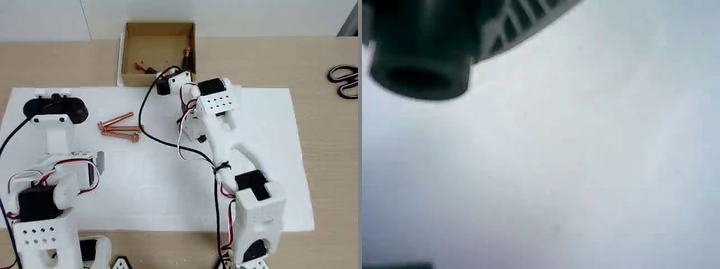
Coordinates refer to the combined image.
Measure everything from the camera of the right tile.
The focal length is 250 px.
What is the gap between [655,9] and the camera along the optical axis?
138mm

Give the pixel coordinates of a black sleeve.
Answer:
(421, 56)

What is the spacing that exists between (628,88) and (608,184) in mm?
68

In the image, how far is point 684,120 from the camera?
160mm

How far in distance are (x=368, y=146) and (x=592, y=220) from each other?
0.543 ft

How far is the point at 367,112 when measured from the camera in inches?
6.37

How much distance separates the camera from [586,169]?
0.17m

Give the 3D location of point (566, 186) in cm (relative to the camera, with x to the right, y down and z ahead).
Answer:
(1.4, 3.7, 17.9)

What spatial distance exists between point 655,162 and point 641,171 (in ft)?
0.04

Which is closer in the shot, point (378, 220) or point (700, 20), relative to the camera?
point (700, 20)

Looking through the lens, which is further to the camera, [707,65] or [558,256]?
[558,256]

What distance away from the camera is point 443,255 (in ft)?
0.67

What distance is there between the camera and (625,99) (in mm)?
155

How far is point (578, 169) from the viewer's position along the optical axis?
174 millimetres

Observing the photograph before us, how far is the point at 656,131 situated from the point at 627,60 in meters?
0.05

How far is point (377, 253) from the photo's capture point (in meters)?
0.21

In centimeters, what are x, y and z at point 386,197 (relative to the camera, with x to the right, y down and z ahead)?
(-11.8, 4.6, 18.5)

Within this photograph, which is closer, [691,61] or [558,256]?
[691,61]
